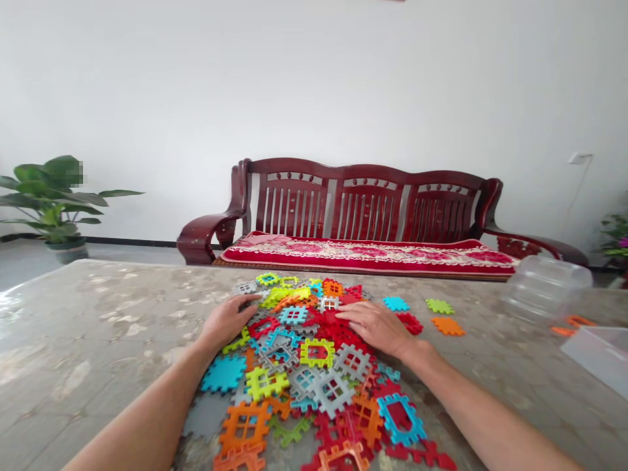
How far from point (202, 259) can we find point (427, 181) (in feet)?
4.74

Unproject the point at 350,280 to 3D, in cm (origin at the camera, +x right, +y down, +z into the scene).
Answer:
(10.6, 17.5, 60.0)

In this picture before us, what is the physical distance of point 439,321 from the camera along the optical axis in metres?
0.46

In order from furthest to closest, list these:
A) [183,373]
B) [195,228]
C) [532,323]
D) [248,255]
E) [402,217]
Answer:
[402,217] → [248,255] → [195,228] → [532,323] → [183,373]

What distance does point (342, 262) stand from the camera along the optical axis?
944mm

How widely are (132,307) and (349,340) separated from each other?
1.507 feet

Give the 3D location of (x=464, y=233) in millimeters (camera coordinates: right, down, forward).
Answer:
(1083, -16, 1457)

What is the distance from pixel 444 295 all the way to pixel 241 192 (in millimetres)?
1218

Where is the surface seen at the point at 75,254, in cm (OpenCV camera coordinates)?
(-168.0, 17.5, 149.8)

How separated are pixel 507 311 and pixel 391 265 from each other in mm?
475

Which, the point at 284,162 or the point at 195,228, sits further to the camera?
the point at 284,162

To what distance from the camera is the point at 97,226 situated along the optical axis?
138.8 cm

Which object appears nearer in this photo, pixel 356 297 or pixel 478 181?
pixel 356 297

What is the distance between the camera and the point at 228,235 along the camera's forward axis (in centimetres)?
116.7

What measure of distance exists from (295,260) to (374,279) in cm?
41.9

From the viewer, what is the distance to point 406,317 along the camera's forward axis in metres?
0.45

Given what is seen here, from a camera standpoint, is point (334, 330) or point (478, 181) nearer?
point (334, 330)

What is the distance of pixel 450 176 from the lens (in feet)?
4.35

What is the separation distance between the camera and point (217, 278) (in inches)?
22.72

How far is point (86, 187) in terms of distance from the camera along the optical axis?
140.0 cm

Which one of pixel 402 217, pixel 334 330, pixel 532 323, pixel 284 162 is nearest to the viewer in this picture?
pixel 334 330

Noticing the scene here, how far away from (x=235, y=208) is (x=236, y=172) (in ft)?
0.93

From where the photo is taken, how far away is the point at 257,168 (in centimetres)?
126.9
